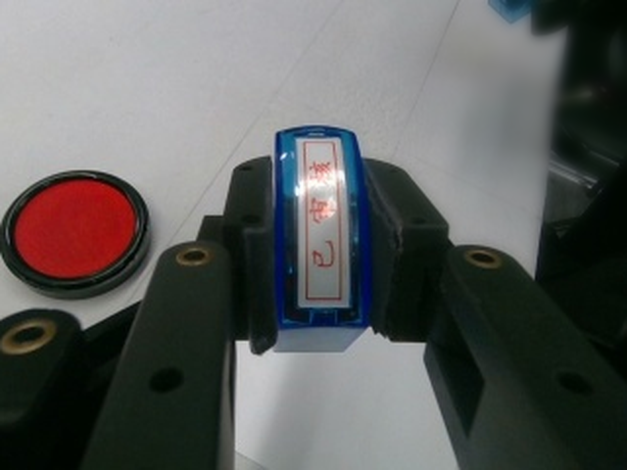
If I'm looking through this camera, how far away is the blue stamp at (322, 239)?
about 9.9 cm
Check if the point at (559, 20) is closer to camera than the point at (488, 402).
nope
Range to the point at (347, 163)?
about 10.5 cm
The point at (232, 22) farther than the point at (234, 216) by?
about 23.4 cm
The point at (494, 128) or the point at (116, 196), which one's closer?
the point at (116, 196)
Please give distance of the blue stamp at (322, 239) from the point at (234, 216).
about 2.2 cm
